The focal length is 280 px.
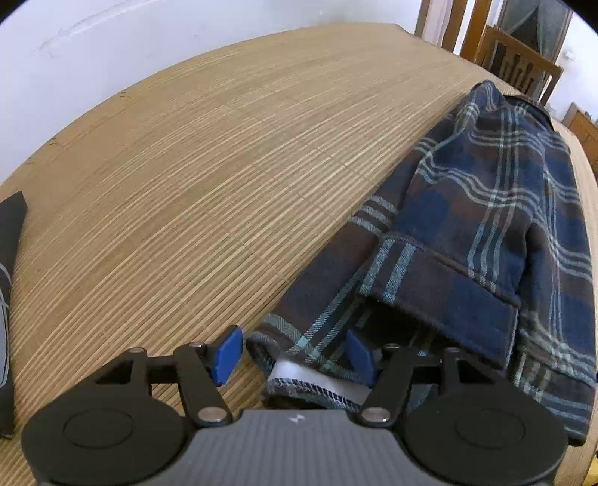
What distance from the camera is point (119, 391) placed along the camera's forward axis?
0.061 metres

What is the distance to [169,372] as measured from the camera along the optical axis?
0.084m

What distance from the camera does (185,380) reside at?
0.074 meters

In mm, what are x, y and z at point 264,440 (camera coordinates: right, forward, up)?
(-7, 52, -38)

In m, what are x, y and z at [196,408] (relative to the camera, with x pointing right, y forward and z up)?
(-0.026, 0.061, -0.037)

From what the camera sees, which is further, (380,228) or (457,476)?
(380,228)

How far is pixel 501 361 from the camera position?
0.425ft

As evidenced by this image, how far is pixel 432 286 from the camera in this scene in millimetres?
157

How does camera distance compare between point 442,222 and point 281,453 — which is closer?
point 281,453

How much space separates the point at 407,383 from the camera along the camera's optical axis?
2.85 inches

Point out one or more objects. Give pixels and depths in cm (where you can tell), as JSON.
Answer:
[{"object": "plaid shirt", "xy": [486, 231], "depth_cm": 17.9}, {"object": "wooden chair", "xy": [520, 63]}, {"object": "wooden table", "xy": [209, 157]}]

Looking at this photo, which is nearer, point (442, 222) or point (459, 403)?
point (459, 403)

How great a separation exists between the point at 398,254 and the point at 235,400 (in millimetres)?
135

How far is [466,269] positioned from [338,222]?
0.104m

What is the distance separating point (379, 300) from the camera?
15.6 centimetres

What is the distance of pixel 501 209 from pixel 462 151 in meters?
0.098

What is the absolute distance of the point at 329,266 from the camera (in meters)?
0.181

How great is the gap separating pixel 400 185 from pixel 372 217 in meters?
0.049
